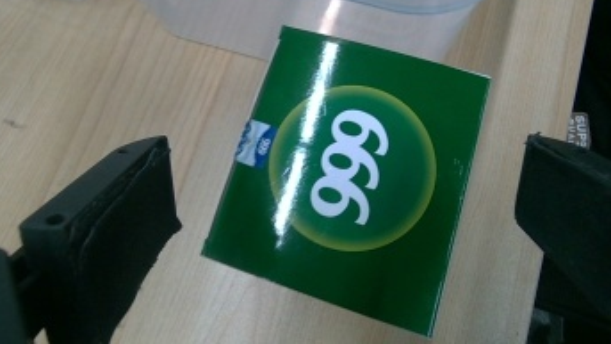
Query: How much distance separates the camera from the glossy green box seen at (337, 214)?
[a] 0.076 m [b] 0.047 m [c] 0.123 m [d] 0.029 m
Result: c
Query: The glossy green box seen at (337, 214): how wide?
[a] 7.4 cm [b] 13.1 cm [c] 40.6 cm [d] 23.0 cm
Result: a
